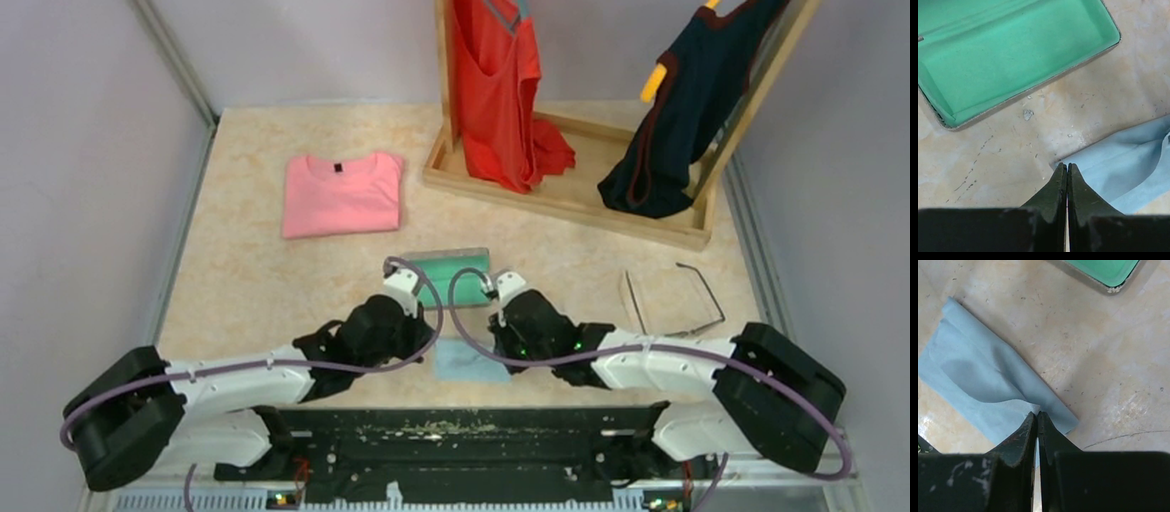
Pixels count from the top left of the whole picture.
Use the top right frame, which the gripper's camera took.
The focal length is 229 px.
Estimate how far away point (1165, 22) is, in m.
0.23
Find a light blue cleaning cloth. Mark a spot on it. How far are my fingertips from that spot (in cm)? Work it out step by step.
Where the fingertips would meet: pixel (1068, 169), depth ≈ 14.9 cm
Light blue cleaning cloth: pixel (1139, 169), depth ≈ 20.3 cm
Forward = object depth − fingertip depth = 20.3 − 14.9 = 5.4 cm
Right of the fingertips ≈ 6.4 cm
Down from the fingertips ≈ 0.7 cm
Straight-line distance = √(forward² + right² + down²) = √(5.4² + 6.4² + 0.7²) = 8.4 cm
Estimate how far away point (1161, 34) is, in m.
0.23
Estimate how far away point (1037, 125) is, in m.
0.19
